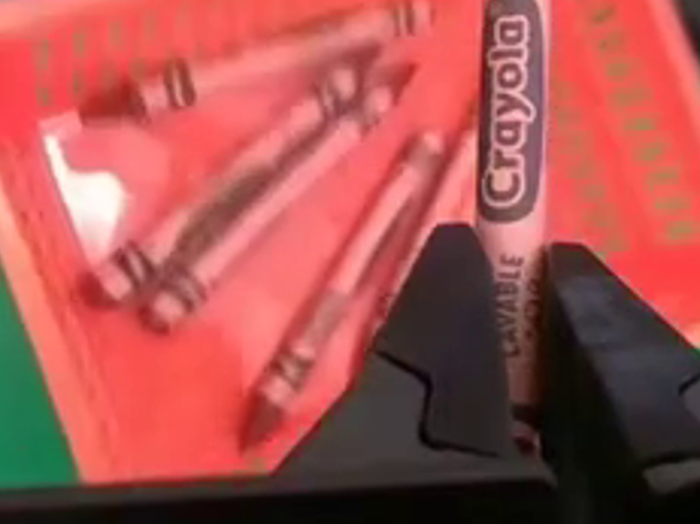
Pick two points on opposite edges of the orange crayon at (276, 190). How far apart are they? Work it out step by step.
Real size ≈ 8.5 cm
Endpoints: (146, 321), (390, 77)
Size in pixels = sqrt((390 - 146)^2 + (321 - 77)^2) = 345 px
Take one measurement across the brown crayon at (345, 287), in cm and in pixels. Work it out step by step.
Real size ≈ 8.8 cm
Endpoints: (246, 446), (438, 141)
Size in pixels = sqrt((438 - 246)^2 + (446 - 141)^2) = 360 px
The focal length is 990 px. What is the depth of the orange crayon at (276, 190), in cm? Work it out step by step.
Distance from the camera = focal length * real size / size in pixels = 990 * 8.5 / 345 = 24.4 cm
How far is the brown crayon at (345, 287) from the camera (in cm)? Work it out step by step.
Distance from the camera = focal length * real size / size in pixels = 990 * 8.8 / 360 = 24.2 cm
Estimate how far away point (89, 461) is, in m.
0.16
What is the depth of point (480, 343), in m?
0.08
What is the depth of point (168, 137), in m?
0.23
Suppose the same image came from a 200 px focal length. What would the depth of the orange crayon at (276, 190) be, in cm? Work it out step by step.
Distance from the camera = focal length * real size / size in pixels = 200 * 8.5 / 345 = 4.9 cm
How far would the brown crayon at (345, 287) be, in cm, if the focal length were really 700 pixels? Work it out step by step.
Distance from the camera = focal length * real size / size in pixels = 700 * 8.8 / 360 = 17.1 cm
